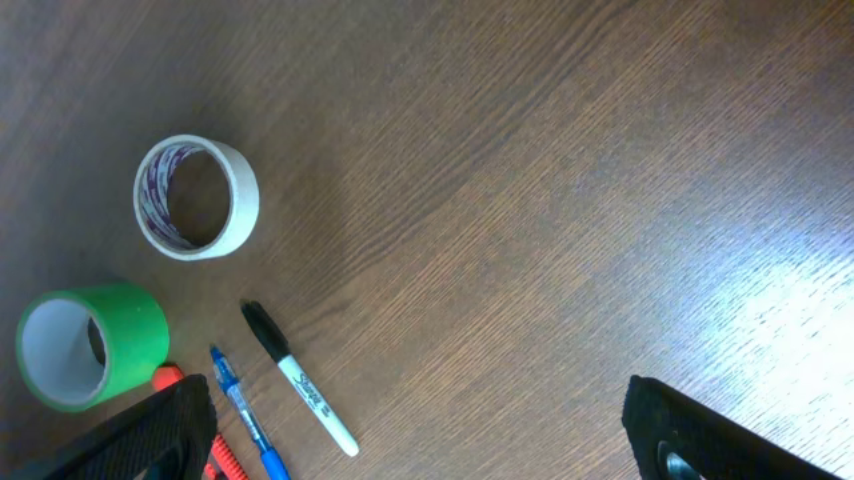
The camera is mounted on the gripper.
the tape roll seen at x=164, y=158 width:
95 mm
